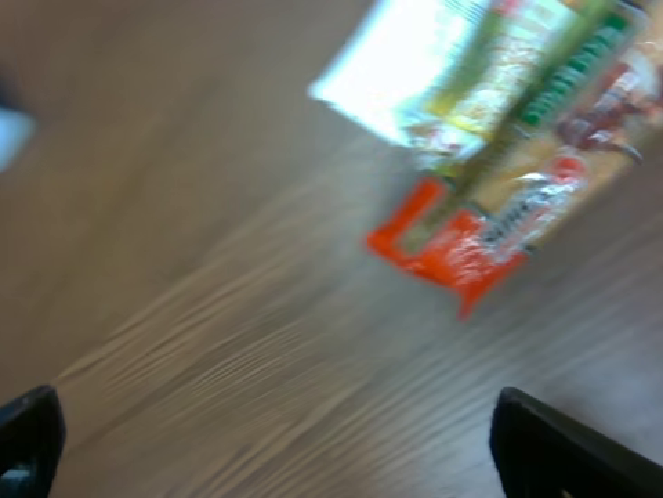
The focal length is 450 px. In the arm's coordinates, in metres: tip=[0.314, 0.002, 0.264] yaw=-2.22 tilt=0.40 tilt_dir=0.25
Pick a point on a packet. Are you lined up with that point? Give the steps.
Packet: at (560, 166)
Where the gripper would land: (384, 236)
Gap right in the picture ≈ 0.102 m
Gap up in the picture ≈ 0.052 m
Picture right, in the arm's axes = (cos(yaw), sin(yaw)) = (cos(-2.22), sin(-2.22)) = (-0.605, -0.797)
Picture up, in the arm's axes = (-sin(yaw), cos(yaw)) = (0.797, -0.605)
Move = gap right · picture right + gap up · picture up = 0.102 · (-0.605, -0.797) + 0.052 · (0.797, -0.605) = (-0.020, -0.113) m
Goal = tip + move = (0.314, 0.002) + (-0.020, -0.113) = (0.294, -0.111) m
Distance to move = √((-0.020)² + (-0.113)²) = 0.115 m
Lined up (within 0.02 m)? 0.115 ≥ 0.02, so no
